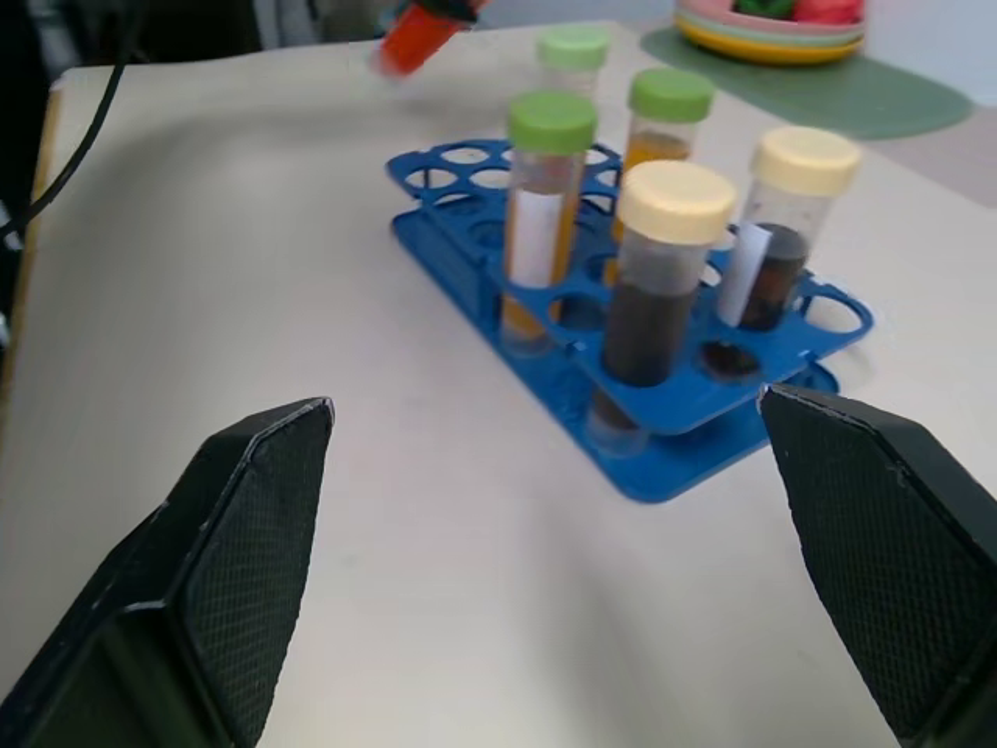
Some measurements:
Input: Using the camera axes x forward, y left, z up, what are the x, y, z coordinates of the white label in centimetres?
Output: (23.5, -10.0, 5.1)
